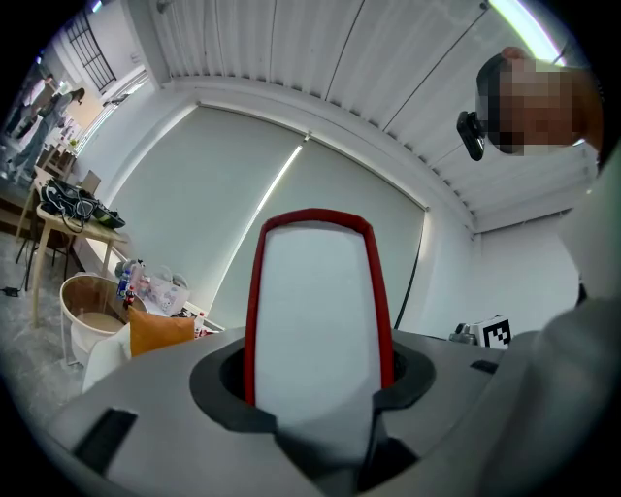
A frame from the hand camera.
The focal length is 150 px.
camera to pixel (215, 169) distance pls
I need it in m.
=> 1.167 m.
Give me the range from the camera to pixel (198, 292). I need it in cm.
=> 102.3 cm.
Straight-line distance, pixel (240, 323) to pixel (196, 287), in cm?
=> 48.0 cm.
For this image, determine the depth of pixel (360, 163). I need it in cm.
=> 146.4 cm.
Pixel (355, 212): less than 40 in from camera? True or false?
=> False.
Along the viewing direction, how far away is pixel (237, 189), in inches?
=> 46.8 in.
